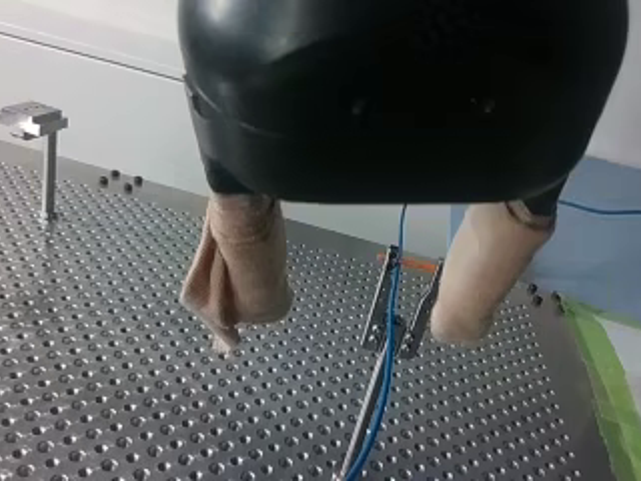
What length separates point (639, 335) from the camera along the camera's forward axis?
68.0cm

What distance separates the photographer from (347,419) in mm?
453

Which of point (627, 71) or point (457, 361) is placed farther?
point (627, 71)

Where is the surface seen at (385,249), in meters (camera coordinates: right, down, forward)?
(0.078, 0.011, 0.731)

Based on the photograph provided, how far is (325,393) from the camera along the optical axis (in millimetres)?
474

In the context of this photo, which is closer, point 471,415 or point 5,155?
point 471,415

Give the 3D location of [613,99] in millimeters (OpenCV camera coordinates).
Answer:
(602, -289, 1251)

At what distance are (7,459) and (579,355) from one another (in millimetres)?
517

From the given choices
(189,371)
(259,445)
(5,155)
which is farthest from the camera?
(5,155)

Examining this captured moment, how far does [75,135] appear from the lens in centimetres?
118.7

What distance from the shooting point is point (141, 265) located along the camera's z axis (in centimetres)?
58.3

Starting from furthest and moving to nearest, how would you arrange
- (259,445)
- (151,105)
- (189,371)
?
(151,105), (189,371), (259,445)

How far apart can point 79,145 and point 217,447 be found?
3.097ft

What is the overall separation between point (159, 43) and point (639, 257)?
39.40 inches

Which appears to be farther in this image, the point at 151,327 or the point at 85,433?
the point at 151,327

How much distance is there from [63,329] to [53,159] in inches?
8.21

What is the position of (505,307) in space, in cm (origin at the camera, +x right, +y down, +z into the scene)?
(20.7, 7.5, 67.3)

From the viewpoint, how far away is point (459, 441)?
0.45 m

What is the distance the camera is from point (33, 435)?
370 millimetres

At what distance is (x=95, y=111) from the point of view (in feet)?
3.85

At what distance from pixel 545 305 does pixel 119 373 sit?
48.3cm

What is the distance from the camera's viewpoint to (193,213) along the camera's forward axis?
70.9cm

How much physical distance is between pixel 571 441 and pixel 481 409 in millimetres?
74
